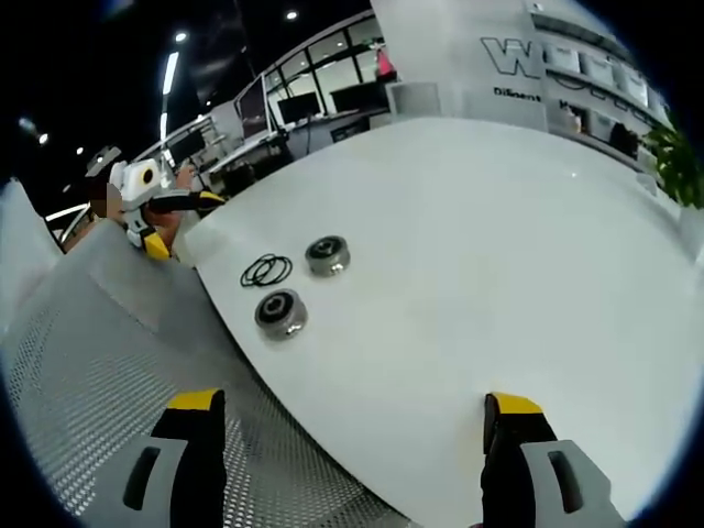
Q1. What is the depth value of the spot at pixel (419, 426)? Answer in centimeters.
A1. Roughly 10.8 cm.

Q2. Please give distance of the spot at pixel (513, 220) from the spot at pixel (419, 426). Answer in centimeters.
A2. I'd say 23.2 cm.

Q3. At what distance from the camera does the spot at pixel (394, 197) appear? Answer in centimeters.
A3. Maybe 30.1 cm.

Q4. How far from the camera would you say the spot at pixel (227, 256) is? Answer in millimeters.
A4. About 302 mm from the camera.

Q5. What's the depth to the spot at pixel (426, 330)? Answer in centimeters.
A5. Roughly 15.2 cm.

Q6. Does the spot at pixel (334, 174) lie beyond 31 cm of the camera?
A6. Yep.

